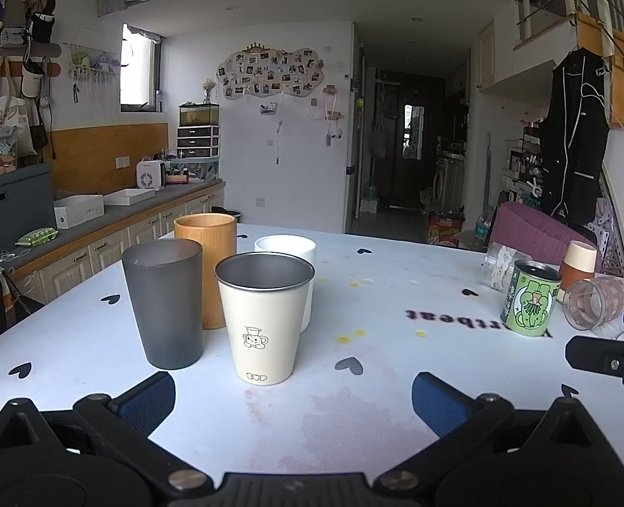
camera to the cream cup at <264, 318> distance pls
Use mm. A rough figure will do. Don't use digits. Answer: Two hundred seventy-two millimetres
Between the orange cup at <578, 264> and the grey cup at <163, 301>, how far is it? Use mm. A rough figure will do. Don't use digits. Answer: Six hundred eight millimetres
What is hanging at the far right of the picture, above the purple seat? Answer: a black garment
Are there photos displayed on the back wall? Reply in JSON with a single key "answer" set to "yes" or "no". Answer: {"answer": "yes"}
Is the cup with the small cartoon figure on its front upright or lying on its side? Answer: It is standing upright.
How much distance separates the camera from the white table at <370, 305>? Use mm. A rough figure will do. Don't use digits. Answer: Four hundred seventy-one millimetres
